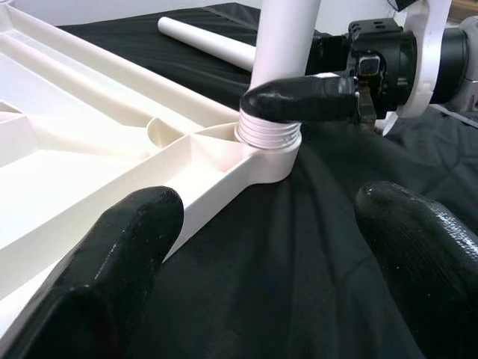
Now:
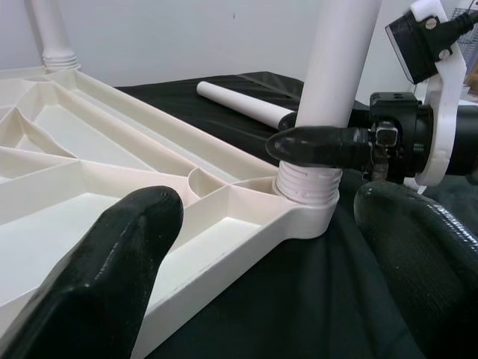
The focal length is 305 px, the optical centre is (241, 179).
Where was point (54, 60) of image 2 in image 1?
out of view
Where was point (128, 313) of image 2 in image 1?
on the gripper
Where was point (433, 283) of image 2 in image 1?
on the gripper
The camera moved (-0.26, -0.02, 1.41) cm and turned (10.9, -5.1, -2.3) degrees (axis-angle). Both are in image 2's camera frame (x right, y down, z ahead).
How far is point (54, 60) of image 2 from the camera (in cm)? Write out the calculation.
In image 1: out of view, so can't triangulate
Estimated depth ~ 41.7 cm
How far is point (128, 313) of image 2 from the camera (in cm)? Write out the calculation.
In image 1: it moves with the camera, so can't triangulate
Estimated depth ~ 6.5 cm
